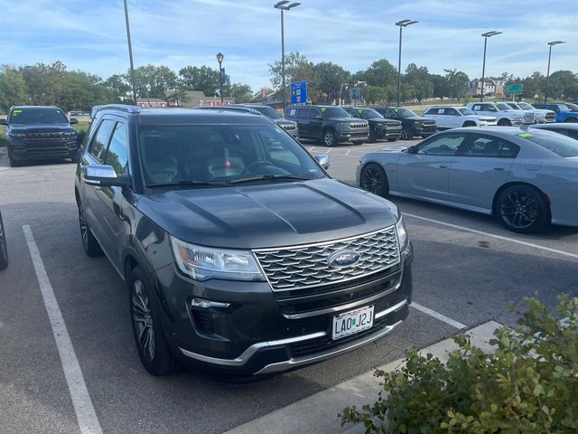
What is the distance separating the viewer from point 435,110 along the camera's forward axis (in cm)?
2798

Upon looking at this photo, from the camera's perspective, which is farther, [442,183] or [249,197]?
[442,183]

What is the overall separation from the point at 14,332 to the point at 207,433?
7.54ft

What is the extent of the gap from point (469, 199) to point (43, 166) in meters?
14.1

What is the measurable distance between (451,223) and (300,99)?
27.9m

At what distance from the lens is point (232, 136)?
4.37 meters

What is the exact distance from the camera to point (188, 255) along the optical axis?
9.28 feet

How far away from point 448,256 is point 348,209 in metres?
3.22

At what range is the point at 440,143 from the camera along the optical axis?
8.49 metres

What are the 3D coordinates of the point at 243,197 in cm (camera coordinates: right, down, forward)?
(-33, -14, 346)

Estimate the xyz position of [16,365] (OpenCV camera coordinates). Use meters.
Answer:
(-2.05, 1.12, 3.56)

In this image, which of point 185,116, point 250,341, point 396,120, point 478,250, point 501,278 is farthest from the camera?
point 396,120

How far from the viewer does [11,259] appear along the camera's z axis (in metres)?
6.04

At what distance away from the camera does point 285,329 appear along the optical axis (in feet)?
9.10

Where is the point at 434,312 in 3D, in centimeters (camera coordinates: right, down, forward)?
(136, 89, 439)

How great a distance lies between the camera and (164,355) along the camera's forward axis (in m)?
3.17

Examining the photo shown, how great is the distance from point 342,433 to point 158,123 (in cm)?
294

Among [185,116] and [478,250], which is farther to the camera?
[478,250]

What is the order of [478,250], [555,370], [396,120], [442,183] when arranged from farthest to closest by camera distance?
[396,120] > [442,183] > [478,250] > [555,370]

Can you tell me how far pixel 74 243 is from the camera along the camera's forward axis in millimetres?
6684

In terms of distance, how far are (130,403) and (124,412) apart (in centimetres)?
9

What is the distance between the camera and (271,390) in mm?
3236

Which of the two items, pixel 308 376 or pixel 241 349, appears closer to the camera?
pixel 241 349
